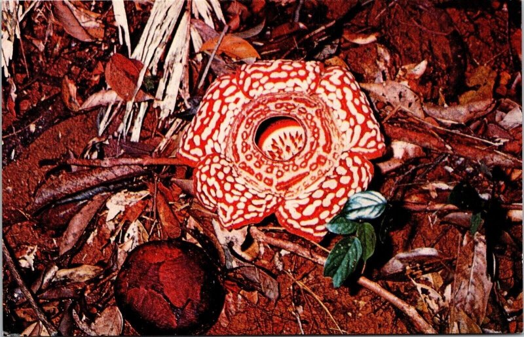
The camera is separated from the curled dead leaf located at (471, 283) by 1364 mm.
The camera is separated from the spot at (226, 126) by 1332 mm.
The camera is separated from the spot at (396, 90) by 1441 mm.
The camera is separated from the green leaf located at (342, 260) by 1276 mm.
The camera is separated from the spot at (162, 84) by 1439 mm.
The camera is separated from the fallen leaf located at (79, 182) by 1404 mm.
